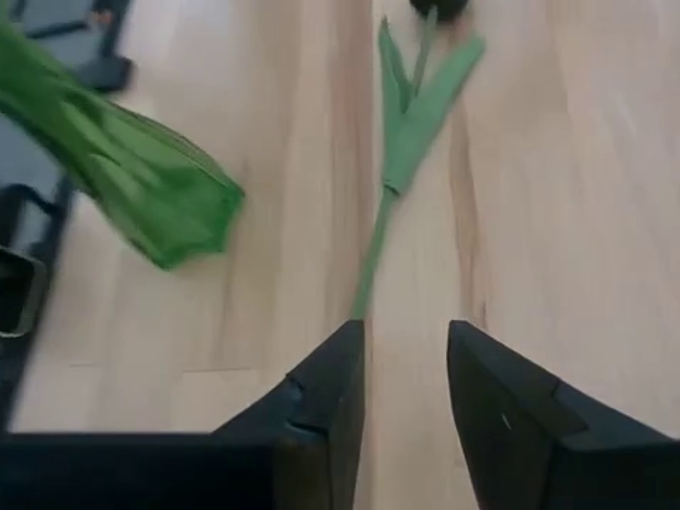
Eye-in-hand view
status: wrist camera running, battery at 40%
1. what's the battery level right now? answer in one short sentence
the battery is at 40%.
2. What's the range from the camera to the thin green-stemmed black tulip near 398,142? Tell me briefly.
Roughly 0.225 m from the viewpoint.
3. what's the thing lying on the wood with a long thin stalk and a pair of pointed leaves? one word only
flower
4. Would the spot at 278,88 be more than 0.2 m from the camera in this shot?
Yes.
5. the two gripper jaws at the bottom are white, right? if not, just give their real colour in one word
black
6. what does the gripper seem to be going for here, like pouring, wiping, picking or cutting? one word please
picking
